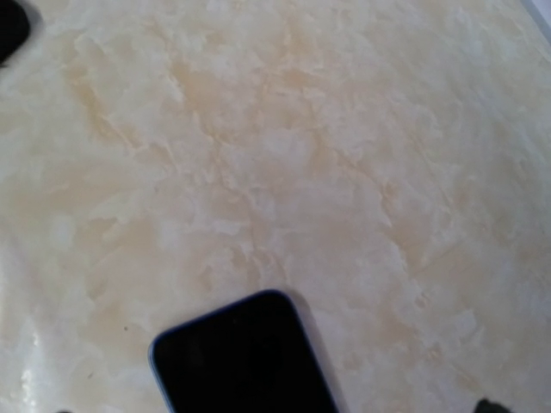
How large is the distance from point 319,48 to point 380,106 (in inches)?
1.95

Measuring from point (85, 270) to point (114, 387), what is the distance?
56mm

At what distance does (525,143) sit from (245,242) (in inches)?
7.98

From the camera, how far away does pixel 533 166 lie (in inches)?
10.59

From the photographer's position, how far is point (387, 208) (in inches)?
9.34

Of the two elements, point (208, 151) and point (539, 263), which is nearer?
point (208, 151)

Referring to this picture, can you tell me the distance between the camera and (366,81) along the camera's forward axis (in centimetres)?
25.4

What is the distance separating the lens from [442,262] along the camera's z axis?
0.237 metres

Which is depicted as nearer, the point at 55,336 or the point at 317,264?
the point at 55,336

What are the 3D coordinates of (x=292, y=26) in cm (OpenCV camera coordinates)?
(1.3, -10.8, 25.2)

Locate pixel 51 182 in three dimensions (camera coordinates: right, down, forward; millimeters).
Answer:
(-108, -12, 202)

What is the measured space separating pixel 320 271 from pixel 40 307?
0.137 meters

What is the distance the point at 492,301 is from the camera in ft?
0.782

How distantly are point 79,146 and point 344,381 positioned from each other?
17.8cm

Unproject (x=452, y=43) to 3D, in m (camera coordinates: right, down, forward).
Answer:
(0.124, -0.112, 0.277)

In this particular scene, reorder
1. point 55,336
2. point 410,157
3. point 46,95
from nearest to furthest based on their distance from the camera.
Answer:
point 55,336 → point 46,95 → point 410,157

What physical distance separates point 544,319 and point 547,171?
3.94 inches

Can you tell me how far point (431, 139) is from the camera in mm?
254

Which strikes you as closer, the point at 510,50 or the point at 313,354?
the point at 313,354

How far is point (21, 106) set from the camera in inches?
8.14

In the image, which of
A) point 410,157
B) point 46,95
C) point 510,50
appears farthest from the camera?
point 510,50

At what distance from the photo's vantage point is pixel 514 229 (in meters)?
0.254

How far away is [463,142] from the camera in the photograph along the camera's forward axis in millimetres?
260
